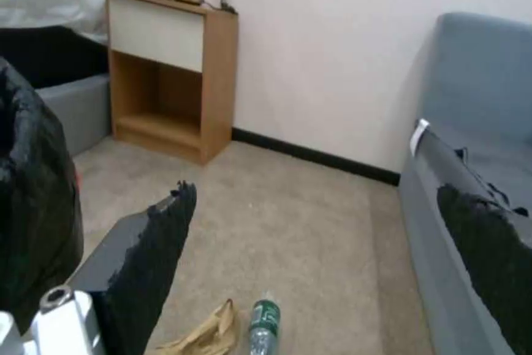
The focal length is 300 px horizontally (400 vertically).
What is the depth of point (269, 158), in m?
1.382
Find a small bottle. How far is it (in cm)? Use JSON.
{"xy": [264, 325], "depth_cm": 56.5}
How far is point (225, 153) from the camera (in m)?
1.340
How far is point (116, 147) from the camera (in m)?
1.183
